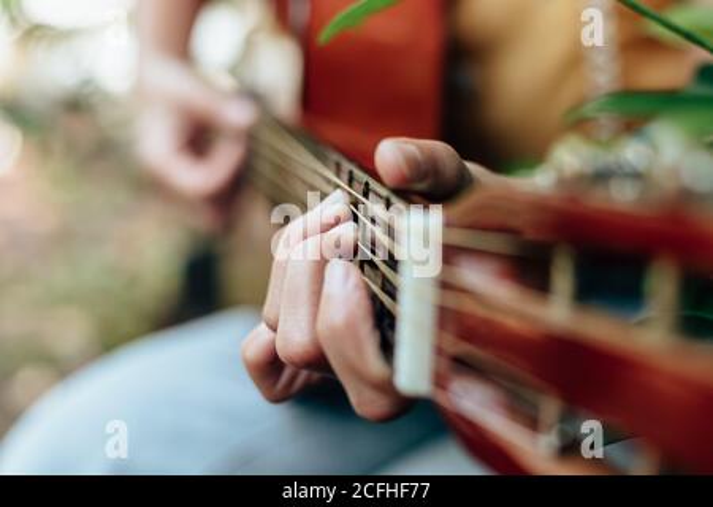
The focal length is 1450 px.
The fretboard located at column 325, row 175 and the guitar string located at column 363, row 247 sit about 4.9 cm from each other.
